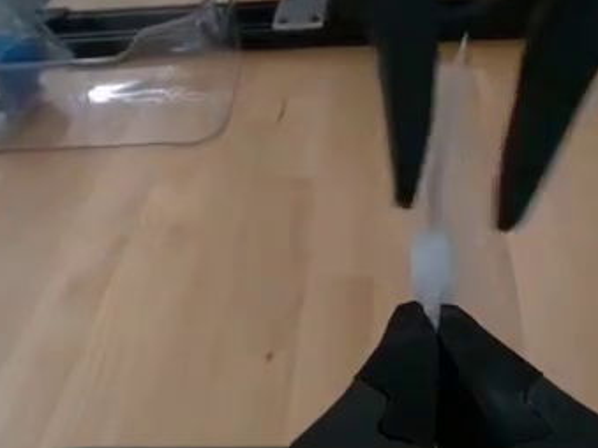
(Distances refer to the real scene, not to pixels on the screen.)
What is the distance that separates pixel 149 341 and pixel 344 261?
127mm

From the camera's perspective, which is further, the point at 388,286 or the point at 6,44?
the point at 6,44

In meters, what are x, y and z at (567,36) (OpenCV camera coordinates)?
(0.053, -0.037, 0.107)

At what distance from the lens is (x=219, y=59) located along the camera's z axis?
575 millimetres

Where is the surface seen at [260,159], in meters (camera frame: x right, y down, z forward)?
(-0.029, -0.050, 0.458)

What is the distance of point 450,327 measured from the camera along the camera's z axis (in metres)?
0.09

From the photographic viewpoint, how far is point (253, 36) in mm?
577

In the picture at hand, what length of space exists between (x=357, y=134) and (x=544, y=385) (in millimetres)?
405

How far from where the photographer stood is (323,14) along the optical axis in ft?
1.86

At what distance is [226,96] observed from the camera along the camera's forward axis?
527mm

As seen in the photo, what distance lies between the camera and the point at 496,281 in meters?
0.34

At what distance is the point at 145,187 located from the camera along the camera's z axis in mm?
454

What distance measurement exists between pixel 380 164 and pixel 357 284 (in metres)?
0.12

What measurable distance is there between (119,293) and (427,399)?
34.2cm

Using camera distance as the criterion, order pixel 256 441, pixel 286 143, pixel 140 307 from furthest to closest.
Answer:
1. pixel 286 143
2. pixel 140 307
3. pixel 256 441

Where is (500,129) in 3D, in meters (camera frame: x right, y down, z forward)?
(0.161, -0.076, 0.441)

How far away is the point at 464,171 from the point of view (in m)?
0.41

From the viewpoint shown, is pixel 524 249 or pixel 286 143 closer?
pixel 524 249

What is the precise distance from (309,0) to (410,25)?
0.51 meters

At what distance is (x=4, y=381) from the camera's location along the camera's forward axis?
34.8 centimetres

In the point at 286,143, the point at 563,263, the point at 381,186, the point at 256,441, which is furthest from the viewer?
the point at 286,143

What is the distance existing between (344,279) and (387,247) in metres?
0.04

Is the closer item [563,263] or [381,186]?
[563,263]
